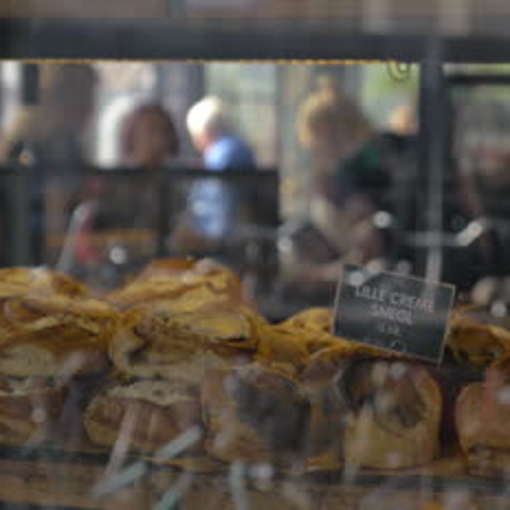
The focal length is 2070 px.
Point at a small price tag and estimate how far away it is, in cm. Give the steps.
Position in the image: (394, 313)
Edges: (335, 297), (447, 326)
Apparent size = sqrt((447 - 335)^2 + (326 - 297)^2) = 116 px
True size ≈ 8.1 cm
Depth = focal length * true size / apparent size = 2070 * 8.1 / 116 = 144.5 cm
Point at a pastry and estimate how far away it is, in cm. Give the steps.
Position in the image: (185, 339)
Edges: (111, 350), (264, 326)
Apparent size = sqrt((264 - 111)^2 + (350 - 326)^2) = 155 px
True size ≈ 11.0 cm
Depth = focal length * true size / apparent size = 2070 * 11.0 / 155 = 146.9 cm
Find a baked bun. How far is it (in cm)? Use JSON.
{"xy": [45, 339], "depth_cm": 148.3}
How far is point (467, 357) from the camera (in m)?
1.480
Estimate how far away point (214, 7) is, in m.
1.448
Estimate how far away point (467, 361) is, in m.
1.472
